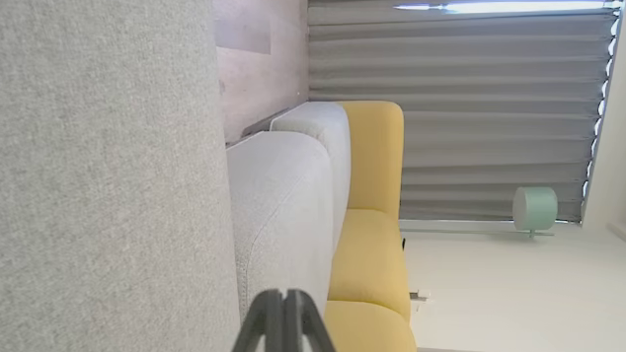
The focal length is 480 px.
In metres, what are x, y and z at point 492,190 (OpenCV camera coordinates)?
(1.314, 0.119, 3.662)

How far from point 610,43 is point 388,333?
287.2 cm

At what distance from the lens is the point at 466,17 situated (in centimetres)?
347.9

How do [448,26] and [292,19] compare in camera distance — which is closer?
[292,19]

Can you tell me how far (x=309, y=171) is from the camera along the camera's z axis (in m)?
1.213

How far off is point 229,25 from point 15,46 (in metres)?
1.611

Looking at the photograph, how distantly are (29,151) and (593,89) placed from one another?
3893 millimetres

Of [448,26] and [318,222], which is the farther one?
[448,26]

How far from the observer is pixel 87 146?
19.3 centimetres

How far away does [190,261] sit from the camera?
0.299 m

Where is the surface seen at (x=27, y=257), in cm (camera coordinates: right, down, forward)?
(-9.6, 2.7, 15.3)

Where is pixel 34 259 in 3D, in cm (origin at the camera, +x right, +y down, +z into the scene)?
(-9.6, 2.8, 15.7)

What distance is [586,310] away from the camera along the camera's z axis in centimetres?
229.6

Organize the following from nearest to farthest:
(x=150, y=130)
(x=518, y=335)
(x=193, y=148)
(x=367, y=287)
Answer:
(x=150, y=130) → (x=193, y=148) → (x=367, y=287) → (x=518, y=335)

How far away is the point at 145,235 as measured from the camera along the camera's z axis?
0.781 ft

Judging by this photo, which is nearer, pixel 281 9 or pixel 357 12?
pixel 281 9

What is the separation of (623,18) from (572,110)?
60.8 centimetres

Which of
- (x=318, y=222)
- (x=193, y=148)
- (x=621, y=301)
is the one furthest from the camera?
(x=621, y=301)

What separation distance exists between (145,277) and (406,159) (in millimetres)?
3541

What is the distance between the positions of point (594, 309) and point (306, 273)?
1972 millimetres

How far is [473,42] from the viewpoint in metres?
3.502

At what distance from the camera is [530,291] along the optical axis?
2.495m

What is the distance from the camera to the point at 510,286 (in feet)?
8.425
